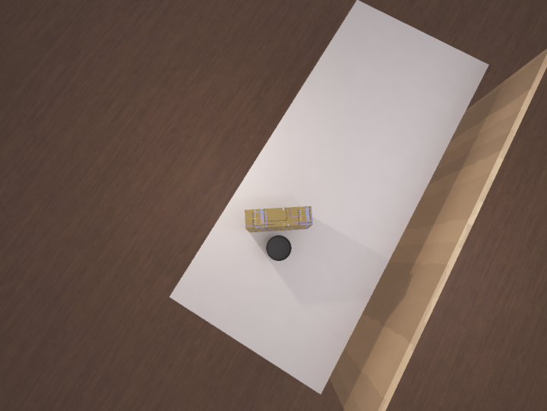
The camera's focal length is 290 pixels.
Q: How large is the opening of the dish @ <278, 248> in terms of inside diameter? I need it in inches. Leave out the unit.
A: 3.7
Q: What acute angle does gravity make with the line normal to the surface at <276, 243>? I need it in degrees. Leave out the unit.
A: 1
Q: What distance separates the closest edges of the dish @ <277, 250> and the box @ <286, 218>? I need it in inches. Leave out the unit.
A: 0.8
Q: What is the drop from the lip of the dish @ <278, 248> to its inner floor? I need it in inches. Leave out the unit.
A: 1.1
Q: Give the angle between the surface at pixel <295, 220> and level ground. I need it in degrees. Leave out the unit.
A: 0
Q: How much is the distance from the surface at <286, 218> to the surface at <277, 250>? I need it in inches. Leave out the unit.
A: 7.7
